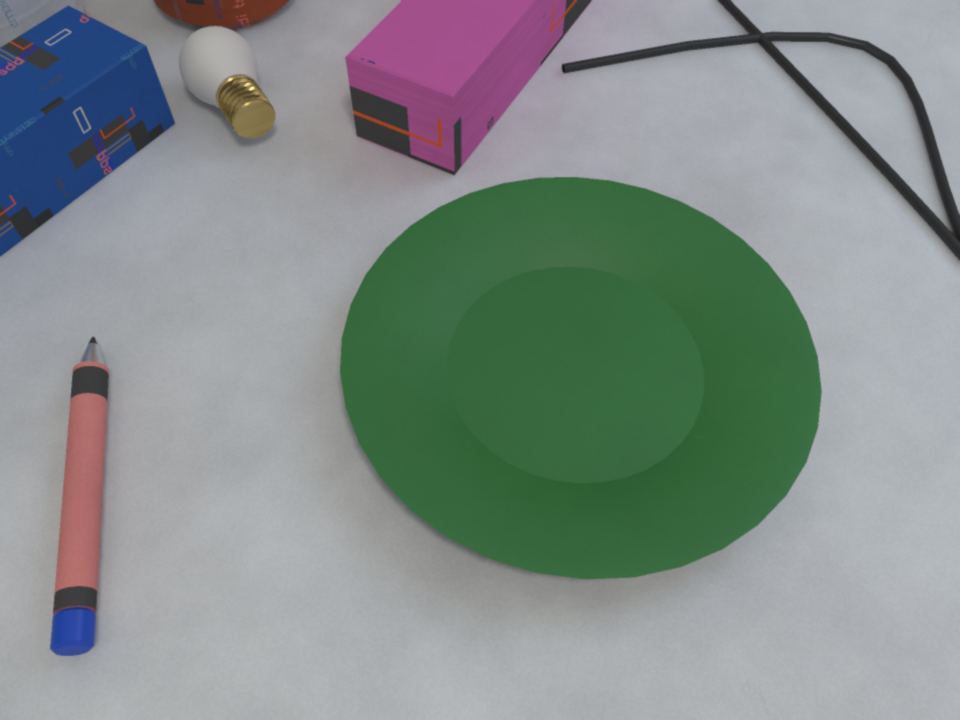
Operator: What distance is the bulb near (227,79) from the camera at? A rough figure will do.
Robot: 31 cm.
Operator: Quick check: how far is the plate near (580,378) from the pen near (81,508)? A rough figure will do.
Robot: 15 cm.
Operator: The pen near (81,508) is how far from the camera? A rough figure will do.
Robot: 23 cm.
